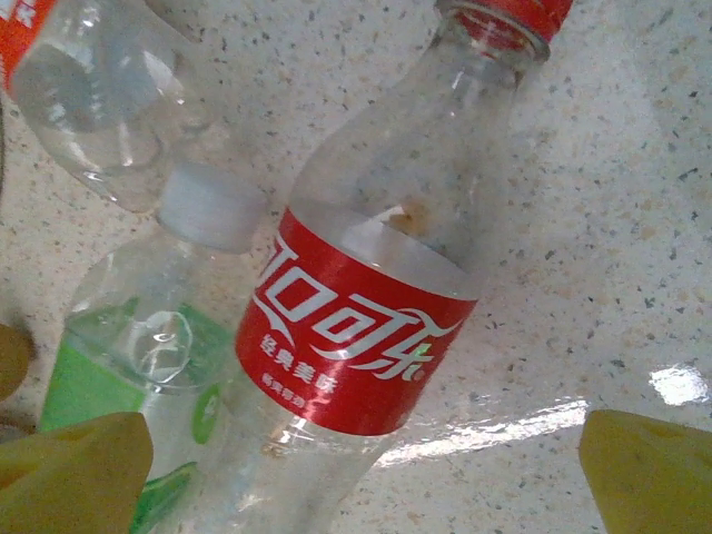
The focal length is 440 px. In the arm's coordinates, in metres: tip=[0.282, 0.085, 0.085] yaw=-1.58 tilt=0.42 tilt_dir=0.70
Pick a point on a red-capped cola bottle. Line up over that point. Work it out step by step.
Red-capped cola bottle: at (369, 284)
Where the gripper would land: (384, 396)
Offset right in the image ≈ -0.002 m
Offset up in the image ≈ 0.030 m
Image right, in the arm's axes = (cos(yaw), sin(yaw)) = (cos(-1.58), sin(-1.58)) = (-0.009, -1.000)
Image up, in the arm's axes = (-sin(yaw), cos(yaw)) = (1.000, -0.009)
Move = offset right × image right + offset up × image up = -0.002 × (-0.009, -1.000) + 0.030 × (1.000, -0.009) = (0.030, 0.002) m
Target = tip + move = (0.282, 0.085) + (0.030, 0.002) = (0.312, 0.087) m
Length of the move = √(0.030² + 0.002²) = 0.030 m
Lined up before the move (within 0.02 m)? 0.030 ≥ 0.02, so no
